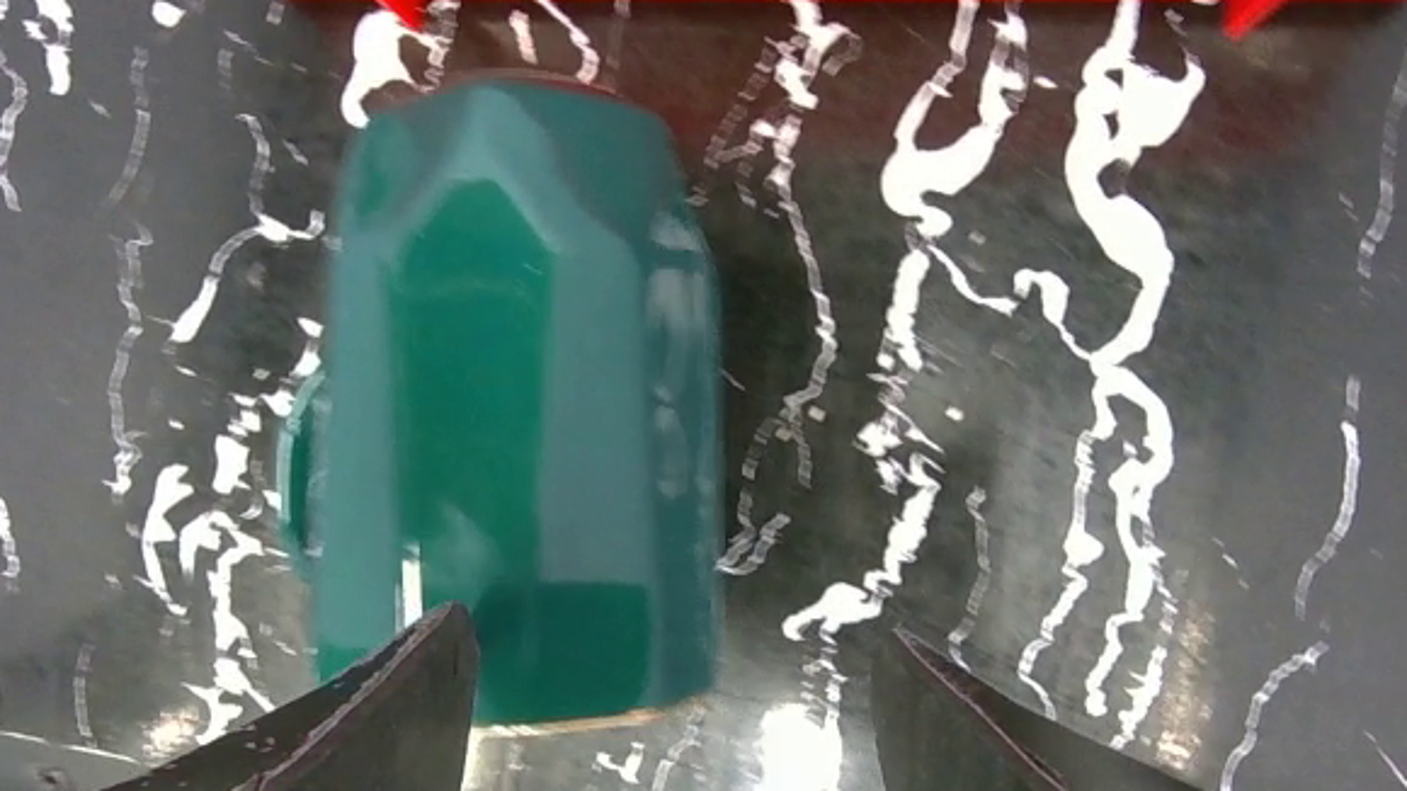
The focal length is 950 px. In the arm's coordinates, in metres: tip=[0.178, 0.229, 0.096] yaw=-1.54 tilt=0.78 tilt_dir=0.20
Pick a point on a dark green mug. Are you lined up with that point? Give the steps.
Dark green mug: at (532, 425)
Where the gripper would land if lowered vertically: (683, 630)
Offset right in the image ≈ -0.022 m
Offset up in the image ≈ 0.036 m
Image right, in the arm's axes = (cos(yaw), sin(yaw)) = (cos(-1.54), sin(-1.54)) = (0.031, -1.000)
Image up, in the arm's axes = (-sin(yaw), cos(yaw)) = (1.000, 0.031)
Move = offset right × image right + offset up × image up = -0.022 × (0.031, -1.000) + 0.036 × (1.000, 0.031) = (0.035, 0.023) m
Goal = tip + move = (0.178, 0.229) + (0.035, 0.023) = (0.213, 0.252) m
Distance to move = √(0.035² + 0.023²) = 0.042 m
Lined up (within 0.02 m)? 0.042 ≥ 0.02, so no
